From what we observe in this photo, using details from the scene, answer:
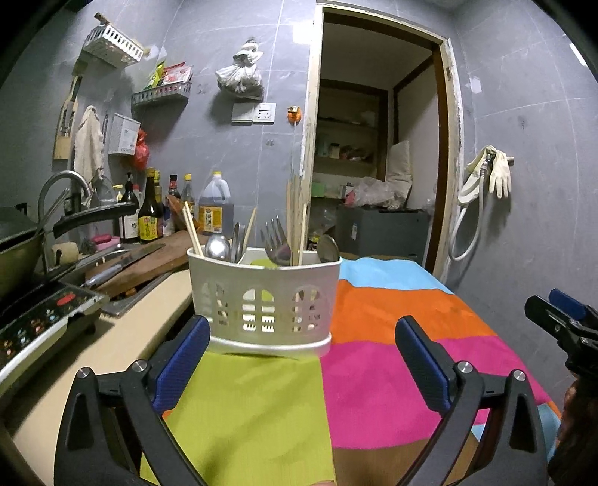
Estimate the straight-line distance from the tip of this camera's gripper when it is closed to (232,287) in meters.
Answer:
0.133

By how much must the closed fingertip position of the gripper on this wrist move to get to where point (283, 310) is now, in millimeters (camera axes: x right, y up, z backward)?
(-19, -31, -121)

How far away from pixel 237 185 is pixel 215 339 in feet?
2.327

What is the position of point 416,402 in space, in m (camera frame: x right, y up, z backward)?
(0.128, -0.165, -0.189)

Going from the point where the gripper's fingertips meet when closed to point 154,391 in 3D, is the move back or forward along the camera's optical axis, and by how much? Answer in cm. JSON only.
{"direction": "back", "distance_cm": 7.5}

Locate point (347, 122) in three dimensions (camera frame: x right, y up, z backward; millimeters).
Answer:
(454, 1248, -1929)

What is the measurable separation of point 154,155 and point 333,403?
3.482ft

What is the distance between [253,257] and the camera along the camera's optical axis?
0.309 metres

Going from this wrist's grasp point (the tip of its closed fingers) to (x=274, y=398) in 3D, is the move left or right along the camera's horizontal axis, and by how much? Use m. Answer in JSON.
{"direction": "left", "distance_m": 0.026}

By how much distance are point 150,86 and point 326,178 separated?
1.759m

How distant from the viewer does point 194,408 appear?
170 mm

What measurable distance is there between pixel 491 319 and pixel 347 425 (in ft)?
3.140

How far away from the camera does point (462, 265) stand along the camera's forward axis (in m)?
0.954

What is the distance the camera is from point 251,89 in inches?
27.20

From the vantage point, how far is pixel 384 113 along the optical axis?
1.846 metres

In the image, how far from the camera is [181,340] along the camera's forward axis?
0.083m

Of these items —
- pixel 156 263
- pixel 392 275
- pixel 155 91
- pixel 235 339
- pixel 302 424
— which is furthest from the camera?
pixel 155 91

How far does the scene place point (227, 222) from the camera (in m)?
0.810

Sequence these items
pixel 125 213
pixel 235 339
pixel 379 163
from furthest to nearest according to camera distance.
pixel 379 163 > pixel 125 213 > pixel 235 339

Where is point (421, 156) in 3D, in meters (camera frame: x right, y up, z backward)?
(0.884, 0.705, -1.407)

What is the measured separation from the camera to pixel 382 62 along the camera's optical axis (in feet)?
4.994

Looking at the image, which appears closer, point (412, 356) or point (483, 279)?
point (412, 356)

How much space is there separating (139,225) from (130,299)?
17.81 inches

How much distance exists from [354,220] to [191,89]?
1.163 metres

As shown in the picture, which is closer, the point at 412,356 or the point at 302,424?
the point at 412,356

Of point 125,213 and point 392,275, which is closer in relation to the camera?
point 125,213

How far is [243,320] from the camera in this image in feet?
0.830
